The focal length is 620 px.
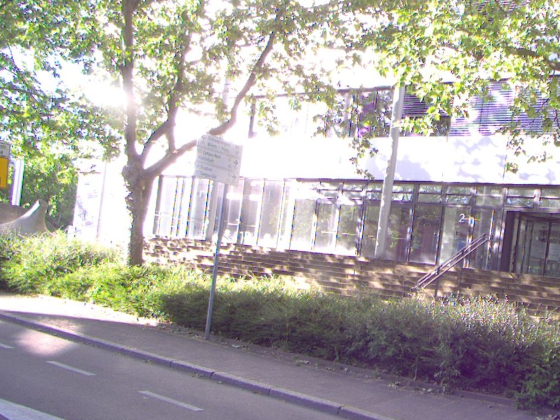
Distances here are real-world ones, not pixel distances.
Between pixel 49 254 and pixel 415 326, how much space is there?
10.0m

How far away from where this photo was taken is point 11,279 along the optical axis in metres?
16.3

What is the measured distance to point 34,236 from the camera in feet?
65.0

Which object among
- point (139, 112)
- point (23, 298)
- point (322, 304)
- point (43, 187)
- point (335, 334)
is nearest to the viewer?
point (335, 334)

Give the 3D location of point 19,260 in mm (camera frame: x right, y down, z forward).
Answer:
(-6274, 1268, 16627)

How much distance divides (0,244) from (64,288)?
138 inches

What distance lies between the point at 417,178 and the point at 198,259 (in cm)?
885

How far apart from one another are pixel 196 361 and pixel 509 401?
183 inches

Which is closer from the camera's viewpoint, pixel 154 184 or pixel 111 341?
pixel 111 341

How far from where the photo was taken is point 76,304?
14.7m

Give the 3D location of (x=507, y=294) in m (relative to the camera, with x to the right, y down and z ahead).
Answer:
(6.03, 2.12, 15.65)

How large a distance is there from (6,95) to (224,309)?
1690 centimetres

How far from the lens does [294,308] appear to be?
11.3 m

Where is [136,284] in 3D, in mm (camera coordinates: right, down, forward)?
(-3000, 1578, 13991)

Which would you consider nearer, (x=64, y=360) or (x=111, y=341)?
(x=64, y=360)

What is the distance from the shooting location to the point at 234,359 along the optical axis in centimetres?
989

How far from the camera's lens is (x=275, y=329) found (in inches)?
427

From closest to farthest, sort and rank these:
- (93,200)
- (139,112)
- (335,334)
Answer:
(335,334), (139,112), (93,200)

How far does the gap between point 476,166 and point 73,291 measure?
14405 millimetres

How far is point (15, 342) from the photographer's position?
32.7ft

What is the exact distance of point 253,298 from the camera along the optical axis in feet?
39.0

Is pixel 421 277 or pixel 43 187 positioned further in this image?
pixel 43 187

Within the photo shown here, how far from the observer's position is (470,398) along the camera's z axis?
26.6ft
